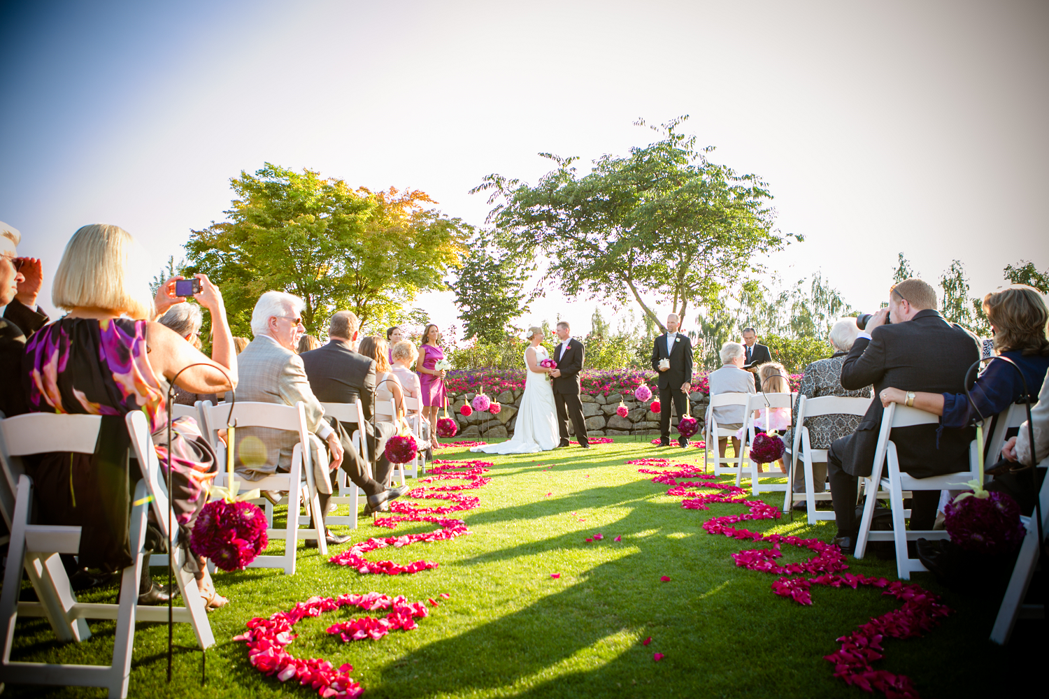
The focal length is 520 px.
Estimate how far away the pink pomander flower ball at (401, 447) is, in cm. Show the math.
Endpoints: (384, 449), (418, 449)
Actual span ≈ 32.3 cm
Span in pixels = 418 − 384 = 34 px
Depth = focal length × actual span / span in pixels = 520 × 32.3 / 34 = 494.0 cm
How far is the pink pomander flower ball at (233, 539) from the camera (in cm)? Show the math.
Endpoints: (190, 537), (267, 536)
Actual span ≈ 29.6 cm
Span in pixels = √((267 − 190)² + (537 − 536)²) = 77 px
Depth = focal length × actual span / span in pixels = 520 × 29.6 / 77 = 199.9 cm
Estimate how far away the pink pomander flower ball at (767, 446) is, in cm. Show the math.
Endpoints: (751, 448), (784, 448)
Actual span ≈ 31.5 cm
Span in pixels = 784 − 751 = 33 px
Depth = focal length × actual span / span in pixels = 520 × 31.5 / 33 = 496.4 cm
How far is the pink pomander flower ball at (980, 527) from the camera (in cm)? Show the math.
Endpoints: (945, 524), (1023, 524)
Actual span ≈ 32.8 cm
Span in pixels = 1023 − 945 = 78 px
Depth = focal length × actual span / span in pixels = 520 × 32.8 / 78 = 218.7 cm
